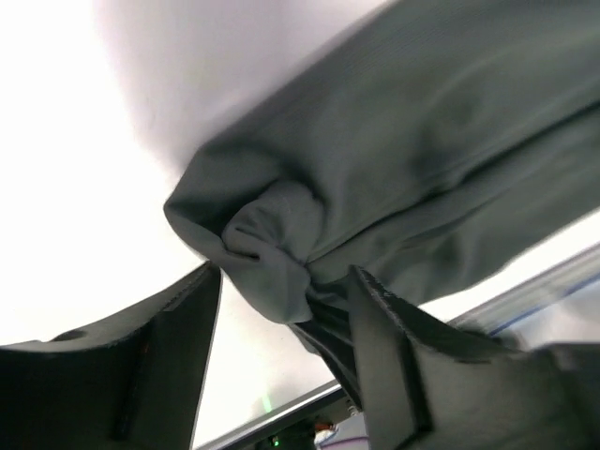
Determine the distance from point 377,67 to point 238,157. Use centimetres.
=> 7.2 cm
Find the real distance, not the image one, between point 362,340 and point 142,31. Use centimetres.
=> 12.7 cm
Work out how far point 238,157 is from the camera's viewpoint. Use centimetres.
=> 16.2 cm
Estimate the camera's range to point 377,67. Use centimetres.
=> 15.8 cm
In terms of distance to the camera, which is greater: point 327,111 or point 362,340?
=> Point 327,111
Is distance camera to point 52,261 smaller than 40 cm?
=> Yep
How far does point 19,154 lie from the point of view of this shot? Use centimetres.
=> 13.9 cm
